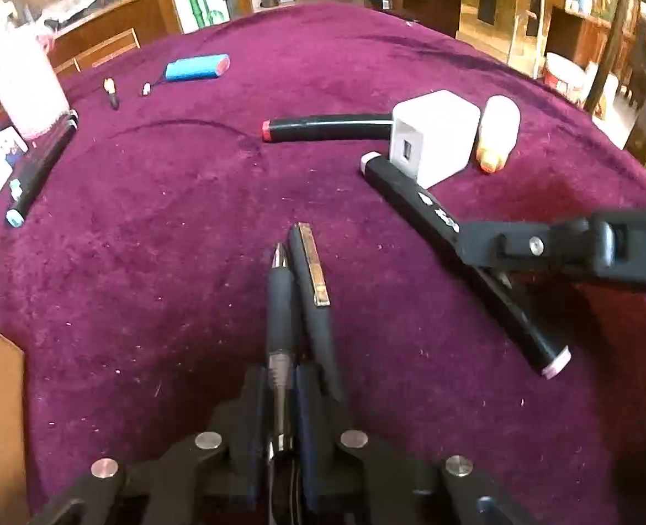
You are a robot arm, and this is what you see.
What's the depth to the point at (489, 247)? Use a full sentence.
The image puts the point at (489, 247) at a depth of 5.4 inches.
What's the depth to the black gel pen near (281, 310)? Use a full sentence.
Measured from the camera, the black gel pen near (281, 310) is 5.0 inches away.
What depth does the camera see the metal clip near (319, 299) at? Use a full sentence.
The metal clip near (319, 299) lies at roughly 5.2 inches from the camera.
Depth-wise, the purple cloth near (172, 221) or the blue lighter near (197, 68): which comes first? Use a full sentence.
From the camera's viewpoint, the closer of the purple cloth near (172, 221) and the blue lighter near (197, 68) is the purple cloth.
